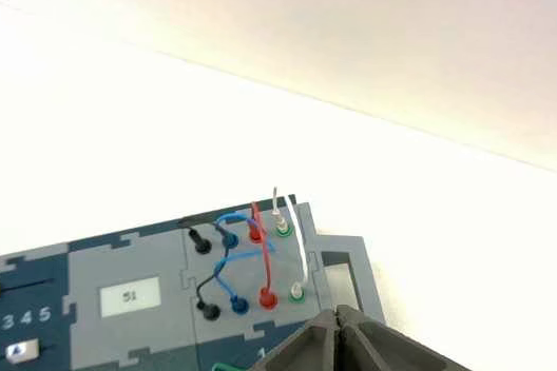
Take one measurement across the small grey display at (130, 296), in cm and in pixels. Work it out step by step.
Physical size ≈ 5.0 cm
Endpoints: (100, 303), (160, 290)
Size in the image = √((160 − 100)² + (303 − 290)²) = 61 px
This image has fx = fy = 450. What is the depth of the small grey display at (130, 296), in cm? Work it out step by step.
Distance from the camera = focal length × physical size ÷ size in the image = 450 × 5.0 ÷ 61 = 36.9 cm
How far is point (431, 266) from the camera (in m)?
0.45
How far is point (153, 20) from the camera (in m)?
0.51
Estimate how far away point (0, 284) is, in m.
0.37
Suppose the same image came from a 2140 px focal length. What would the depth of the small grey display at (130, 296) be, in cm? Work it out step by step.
Distance from the camera = focal length × physical size ÷ size in the image = 2140 × 5.0 ÷ 61 = 175.4 cm
